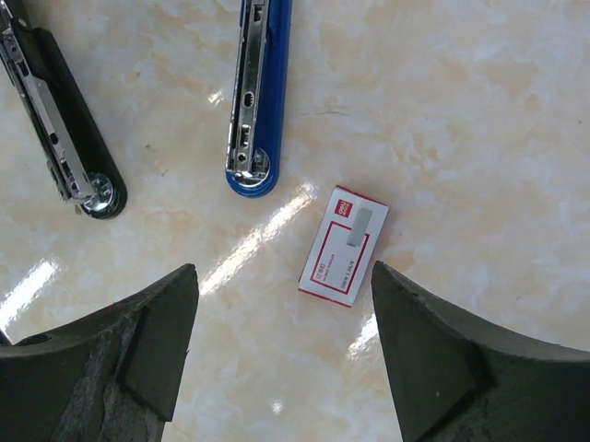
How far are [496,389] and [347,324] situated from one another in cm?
19.5

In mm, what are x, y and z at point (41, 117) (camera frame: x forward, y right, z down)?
(250, -177, -75)

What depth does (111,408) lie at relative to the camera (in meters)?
0.076

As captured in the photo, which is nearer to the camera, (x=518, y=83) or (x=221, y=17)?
(x=518, y=83)

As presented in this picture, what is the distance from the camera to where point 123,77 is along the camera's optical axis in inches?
10.59

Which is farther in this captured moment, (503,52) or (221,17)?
(221,17)

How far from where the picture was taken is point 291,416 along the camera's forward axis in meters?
0.260

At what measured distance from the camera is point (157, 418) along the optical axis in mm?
103

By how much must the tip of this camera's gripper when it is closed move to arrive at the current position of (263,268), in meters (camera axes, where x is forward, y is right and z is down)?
(0.110, -0.019, 0.012)

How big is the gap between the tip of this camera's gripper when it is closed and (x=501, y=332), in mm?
84

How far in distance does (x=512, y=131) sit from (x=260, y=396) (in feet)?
0.826

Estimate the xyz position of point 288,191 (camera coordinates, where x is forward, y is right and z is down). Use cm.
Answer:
(25.5, -0.5, -2.3)

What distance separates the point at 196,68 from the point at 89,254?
0.164m

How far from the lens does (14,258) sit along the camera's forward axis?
0.288 metres

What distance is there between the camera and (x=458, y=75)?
0.235 meters

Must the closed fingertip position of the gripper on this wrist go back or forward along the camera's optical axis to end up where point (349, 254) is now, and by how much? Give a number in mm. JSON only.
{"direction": "forward", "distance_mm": 93}

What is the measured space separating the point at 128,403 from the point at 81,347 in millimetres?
26

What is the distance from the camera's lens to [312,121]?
0.250 m

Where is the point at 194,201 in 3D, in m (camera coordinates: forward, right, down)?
(0.265, -0.074, -0.017)

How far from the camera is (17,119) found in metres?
0.283

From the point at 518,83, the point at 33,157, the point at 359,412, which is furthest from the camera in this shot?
the point at 33,157

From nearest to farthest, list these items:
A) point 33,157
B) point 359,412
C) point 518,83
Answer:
point 518,83 → point 359,412 → point 33,157

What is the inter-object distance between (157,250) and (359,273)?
0.149 metres

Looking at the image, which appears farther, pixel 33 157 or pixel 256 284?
pixel 33 157

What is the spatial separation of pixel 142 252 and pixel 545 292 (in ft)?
0.926

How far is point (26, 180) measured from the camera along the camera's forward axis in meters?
0.284

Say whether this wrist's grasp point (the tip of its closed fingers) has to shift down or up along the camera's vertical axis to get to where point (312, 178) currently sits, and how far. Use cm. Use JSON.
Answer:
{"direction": "up", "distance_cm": 5.2}
